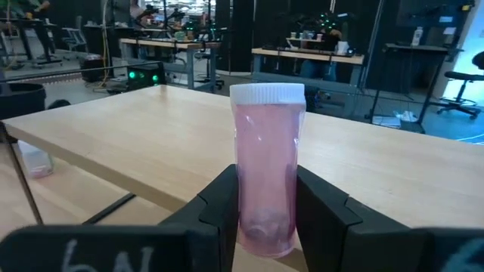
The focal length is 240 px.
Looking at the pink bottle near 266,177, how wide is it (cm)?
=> roughly 2.2 cm
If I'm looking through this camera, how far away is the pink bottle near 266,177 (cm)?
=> roughly 8.4 cm
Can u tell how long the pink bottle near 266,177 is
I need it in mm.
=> roughly 61 mm
